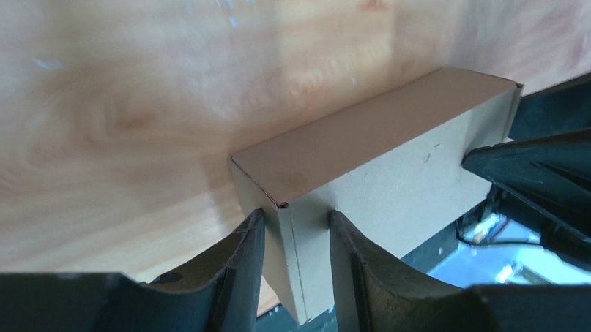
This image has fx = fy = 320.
Determine the axial distance between the fingertips and the cardboard box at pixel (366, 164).
0.7 inches
Side offset from my fingertips to the cardboard box?
[A] 1.3 inches left
[B] 1.3 inches right
B
